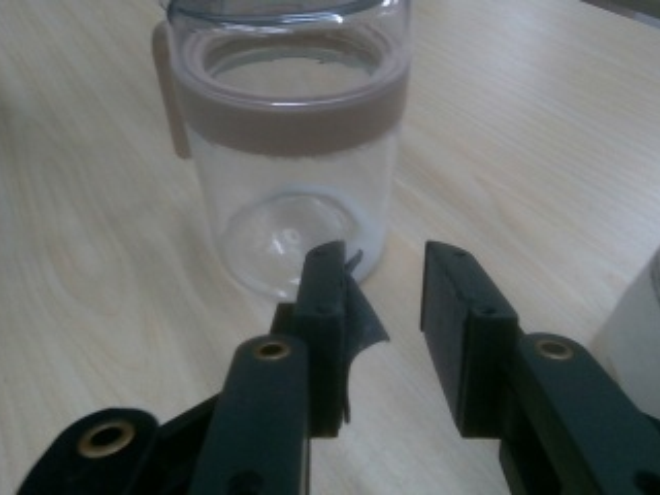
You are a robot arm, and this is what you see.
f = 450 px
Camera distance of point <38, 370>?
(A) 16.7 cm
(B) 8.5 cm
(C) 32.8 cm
A
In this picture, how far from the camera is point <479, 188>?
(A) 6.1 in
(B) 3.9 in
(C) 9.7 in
C
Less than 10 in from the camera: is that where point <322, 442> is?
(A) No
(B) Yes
B
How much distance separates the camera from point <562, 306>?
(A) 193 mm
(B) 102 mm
A
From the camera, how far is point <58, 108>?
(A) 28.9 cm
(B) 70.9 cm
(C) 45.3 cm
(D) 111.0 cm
A
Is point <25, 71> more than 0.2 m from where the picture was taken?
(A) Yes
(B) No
A
